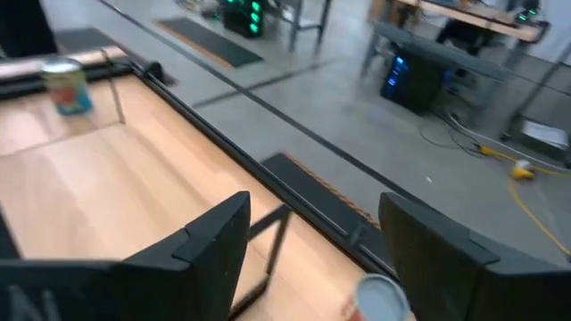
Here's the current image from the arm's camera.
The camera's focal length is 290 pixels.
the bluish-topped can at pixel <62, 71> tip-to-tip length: 0.110 m.
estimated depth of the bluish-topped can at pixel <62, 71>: 0.550 m.
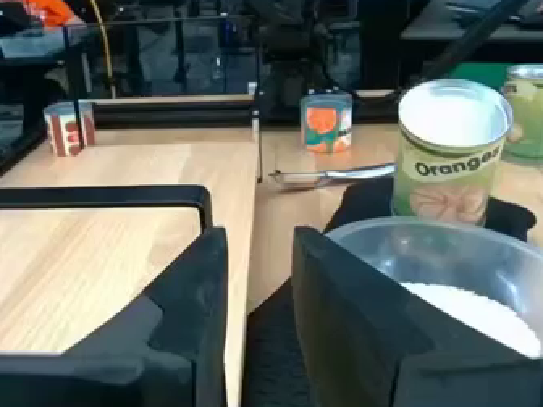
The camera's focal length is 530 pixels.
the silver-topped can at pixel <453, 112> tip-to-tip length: 0.097 m.
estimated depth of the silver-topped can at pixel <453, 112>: 0.337 m.
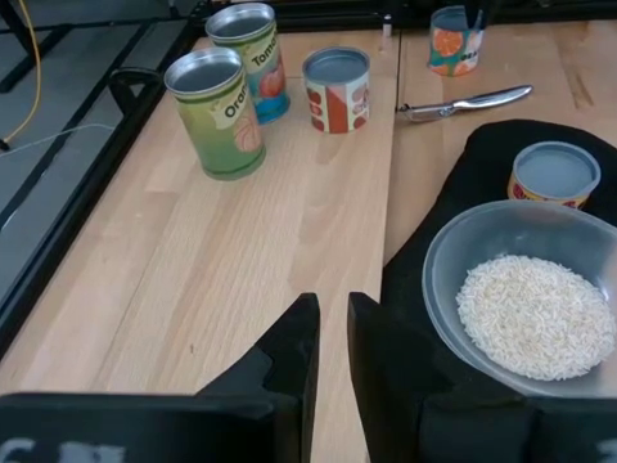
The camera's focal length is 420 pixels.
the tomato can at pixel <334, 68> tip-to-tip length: 0.083 m.
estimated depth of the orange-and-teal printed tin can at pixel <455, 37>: 0.505 m.
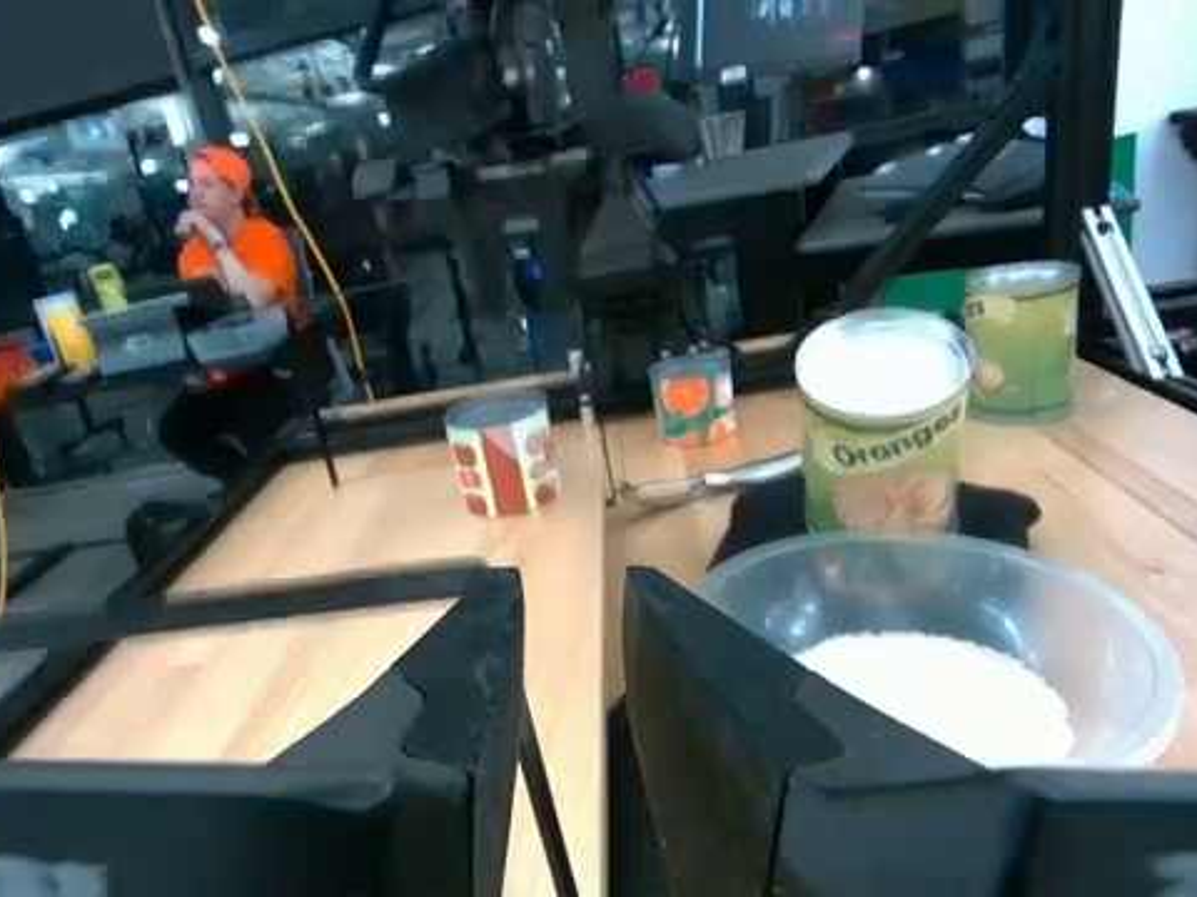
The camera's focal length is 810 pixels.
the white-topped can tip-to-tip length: 0.096 m.
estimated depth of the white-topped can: 0.332 m.
